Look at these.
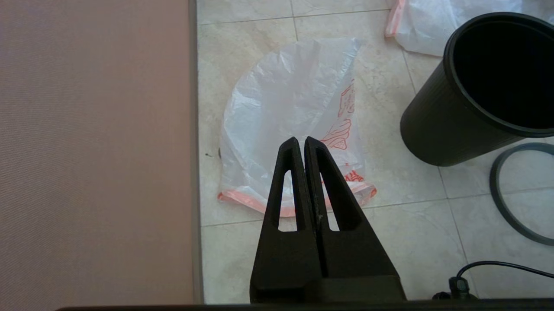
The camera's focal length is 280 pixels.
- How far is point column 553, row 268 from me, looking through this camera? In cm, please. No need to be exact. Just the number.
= 65
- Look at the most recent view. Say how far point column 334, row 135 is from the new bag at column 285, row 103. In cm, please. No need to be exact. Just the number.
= 18
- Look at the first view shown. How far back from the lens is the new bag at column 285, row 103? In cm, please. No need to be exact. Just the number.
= 57
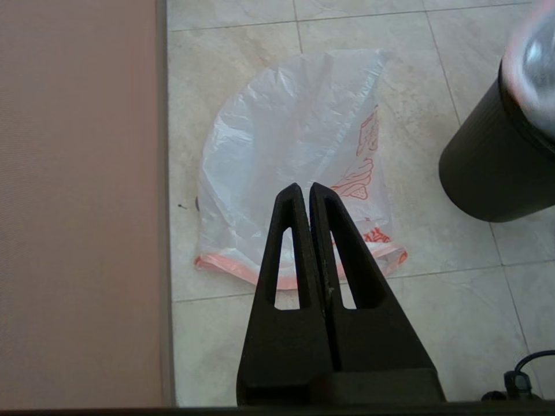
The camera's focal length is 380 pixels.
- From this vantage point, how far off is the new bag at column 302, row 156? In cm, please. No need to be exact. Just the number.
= 55
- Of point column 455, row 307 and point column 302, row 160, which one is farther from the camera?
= point column 455, row 307
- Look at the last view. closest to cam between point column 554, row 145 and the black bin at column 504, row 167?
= point column 554, row 145
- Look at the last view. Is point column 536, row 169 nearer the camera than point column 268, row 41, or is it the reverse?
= point column 536, row 169
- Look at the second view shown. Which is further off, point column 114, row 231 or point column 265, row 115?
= point column 265, row 115
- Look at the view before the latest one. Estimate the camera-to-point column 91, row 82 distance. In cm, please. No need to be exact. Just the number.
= 30
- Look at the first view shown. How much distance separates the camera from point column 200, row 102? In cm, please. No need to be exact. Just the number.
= 80
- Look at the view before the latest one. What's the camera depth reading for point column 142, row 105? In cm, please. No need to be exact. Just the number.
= 43
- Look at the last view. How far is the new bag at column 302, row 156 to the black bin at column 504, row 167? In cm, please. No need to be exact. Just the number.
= 30
